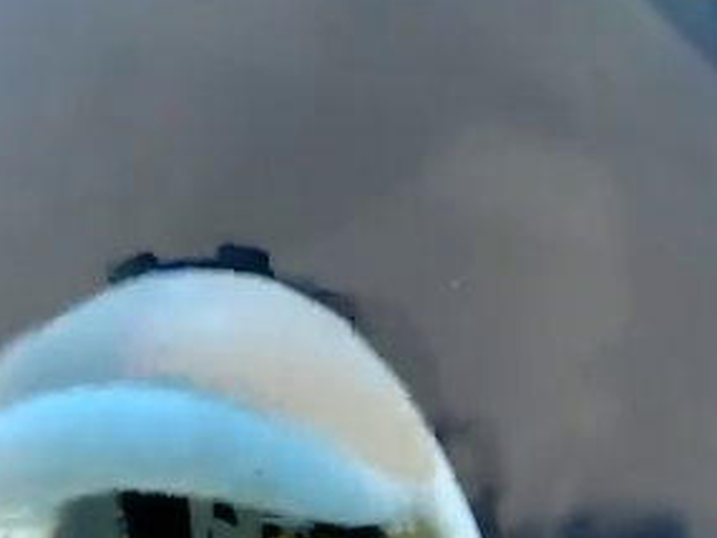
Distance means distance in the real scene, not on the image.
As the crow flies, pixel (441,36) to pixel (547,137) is 6 centimeters.
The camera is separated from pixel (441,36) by 20 centimeters.
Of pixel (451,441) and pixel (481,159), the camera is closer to pixel (451,441).
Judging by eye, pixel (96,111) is 18 centimeters from the camera.
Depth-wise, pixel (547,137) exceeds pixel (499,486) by 3 centimeters.
